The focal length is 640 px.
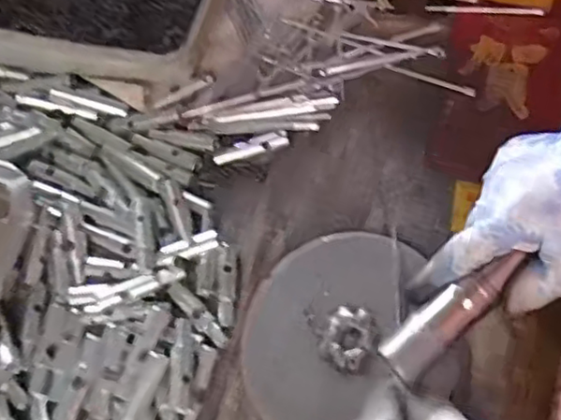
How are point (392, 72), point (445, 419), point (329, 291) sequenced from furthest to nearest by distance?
point (392, 72)
point (329, 291)
point (445, 419)

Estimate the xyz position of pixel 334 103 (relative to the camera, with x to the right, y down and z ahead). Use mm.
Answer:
(40, -76, 453)

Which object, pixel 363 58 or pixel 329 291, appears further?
pixel 363 58

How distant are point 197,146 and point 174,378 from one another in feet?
0.504

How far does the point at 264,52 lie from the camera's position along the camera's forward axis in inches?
18.98

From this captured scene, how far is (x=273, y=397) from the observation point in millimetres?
387

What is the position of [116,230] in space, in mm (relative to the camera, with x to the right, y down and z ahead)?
(-99, 11, 448)

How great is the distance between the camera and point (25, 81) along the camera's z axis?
515 mm

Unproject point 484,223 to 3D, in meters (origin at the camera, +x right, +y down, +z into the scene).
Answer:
(0.110, 0.007, 0.331)

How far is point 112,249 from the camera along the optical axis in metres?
0.444

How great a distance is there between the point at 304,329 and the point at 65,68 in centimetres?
26.0

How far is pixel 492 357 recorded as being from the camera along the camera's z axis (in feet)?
1.208

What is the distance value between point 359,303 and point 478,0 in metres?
0.250

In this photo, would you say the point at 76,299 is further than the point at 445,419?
Yes

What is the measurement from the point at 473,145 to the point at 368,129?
0.244 feet

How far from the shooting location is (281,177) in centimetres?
44.3

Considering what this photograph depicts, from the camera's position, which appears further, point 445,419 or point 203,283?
point 203,283

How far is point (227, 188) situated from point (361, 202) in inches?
3.61

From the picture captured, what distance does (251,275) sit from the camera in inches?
16.44

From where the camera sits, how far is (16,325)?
0.437 metres

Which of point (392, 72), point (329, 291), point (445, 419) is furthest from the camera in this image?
point (392, 72)

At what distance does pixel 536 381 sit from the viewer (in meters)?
0.365

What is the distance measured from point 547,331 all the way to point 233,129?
0.816ft
